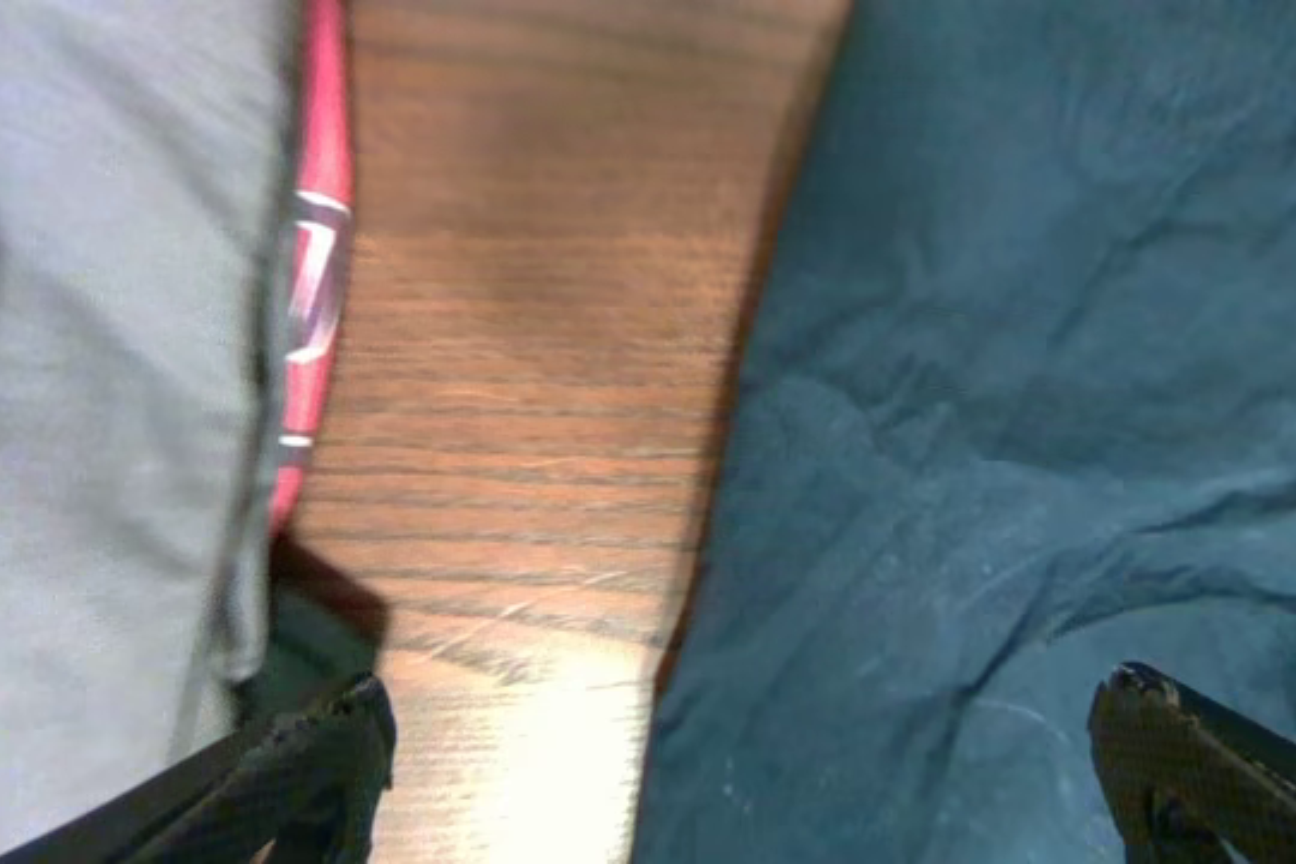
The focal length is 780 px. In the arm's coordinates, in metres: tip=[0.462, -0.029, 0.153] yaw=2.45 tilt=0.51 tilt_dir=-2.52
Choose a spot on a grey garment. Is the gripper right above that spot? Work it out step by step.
Grey garment: at (133, 104)
Spot straight below the gripper: (671, 554)
Gap right in the picture ≈ -0.139 m
Gap up in the picture ≈ 0.117 m
Picture right, in the arm's axes = (cos(yaw), sin(yaw)) = (cos(2.45), sin(2.45)) = (-0.770, 0.638)
Picture up, in the arm's axes = (-sin(yaw), cos(yaw)) = (-0.638, -0.770)
Move = gap right × picture right + gap up × picture up = -0.139 × (-0.770, 0.638) + 0.117 × (-0.638, -0.770) = (0.032, -0.179) m
Goal = tip + move = (0.462, -0.029) + (0.032, -0.179) = (0.494, -0.208) m
Length of the move = √(0.032² + (-0.179)²) = 0.182 m
Lined up (within 0.02 m)? 0.182 ≥ 0.02, so no
